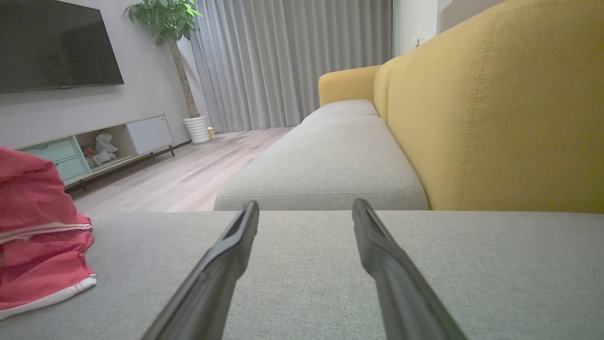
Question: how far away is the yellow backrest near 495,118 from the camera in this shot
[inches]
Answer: 14.6in from the camera.

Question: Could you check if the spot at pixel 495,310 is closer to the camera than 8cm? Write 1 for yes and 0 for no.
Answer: 0

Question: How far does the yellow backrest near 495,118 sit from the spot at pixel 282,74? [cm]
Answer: Close to 358.3cm.

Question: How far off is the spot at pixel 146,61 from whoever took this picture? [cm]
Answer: I'd estimate 281.0cm.

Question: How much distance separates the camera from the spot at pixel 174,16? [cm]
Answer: Approximately 276.9cm.

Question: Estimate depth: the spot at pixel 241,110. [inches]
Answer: 152.5in.

